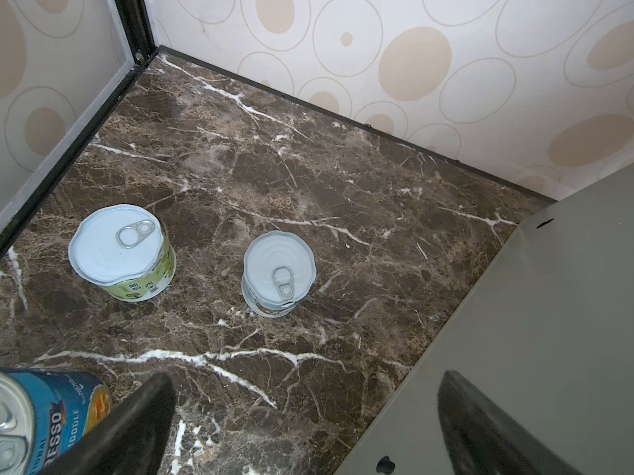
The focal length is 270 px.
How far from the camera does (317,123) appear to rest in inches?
17.79

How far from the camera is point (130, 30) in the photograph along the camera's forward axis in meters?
0.410

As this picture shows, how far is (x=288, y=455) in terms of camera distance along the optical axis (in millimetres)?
261

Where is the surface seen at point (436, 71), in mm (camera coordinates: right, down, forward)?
(184, -241, 424)

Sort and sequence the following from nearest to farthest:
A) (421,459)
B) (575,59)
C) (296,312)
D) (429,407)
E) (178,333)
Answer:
(421,459), (429,407), (178,333), (296,312), (575,59)

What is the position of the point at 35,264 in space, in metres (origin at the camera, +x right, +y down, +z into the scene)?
(-0.291, 0.026, 0.260)

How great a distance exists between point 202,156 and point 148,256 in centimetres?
17.6

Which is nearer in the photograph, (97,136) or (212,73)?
(97,136)

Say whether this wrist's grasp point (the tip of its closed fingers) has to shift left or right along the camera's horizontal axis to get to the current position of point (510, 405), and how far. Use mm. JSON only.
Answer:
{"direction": "right", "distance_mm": 150}

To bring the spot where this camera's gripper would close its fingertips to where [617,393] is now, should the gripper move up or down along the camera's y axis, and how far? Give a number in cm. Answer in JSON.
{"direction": "down", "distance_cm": 3.6}

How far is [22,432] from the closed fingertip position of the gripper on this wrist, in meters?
0.172

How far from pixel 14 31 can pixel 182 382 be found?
39.0 centimetres

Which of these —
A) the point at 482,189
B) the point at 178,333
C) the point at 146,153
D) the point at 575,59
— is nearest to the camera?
the point at 178,333

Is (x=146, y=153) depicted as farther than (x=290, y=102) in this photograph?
No

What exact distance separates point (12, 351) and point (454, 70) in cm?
62.3

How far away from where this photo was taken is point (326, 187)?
1.325 feet

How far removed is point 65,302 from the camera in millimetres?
256

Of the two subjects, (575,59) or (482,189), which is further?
(482,189)

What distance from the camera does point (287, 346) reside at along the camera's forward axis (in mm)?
300

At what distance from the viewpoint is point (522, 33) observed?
1.212 ft

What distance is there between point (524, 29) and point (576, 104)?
6.18 inches

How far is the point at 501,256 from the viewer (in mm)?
429

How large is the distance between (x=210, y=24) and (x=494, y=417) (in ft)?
1.777

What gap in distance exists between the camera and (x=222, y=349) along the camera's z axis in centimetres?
28.0

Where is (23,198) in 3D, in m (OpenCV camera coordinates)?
(-0.374, -0.046, 0.319)

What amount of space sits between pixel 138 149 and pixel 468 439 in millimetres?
419

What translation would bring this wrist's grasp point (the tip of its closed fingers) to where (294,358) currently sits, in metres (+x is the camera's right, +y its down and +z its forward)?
(-0.020, 0.076, 0.203)
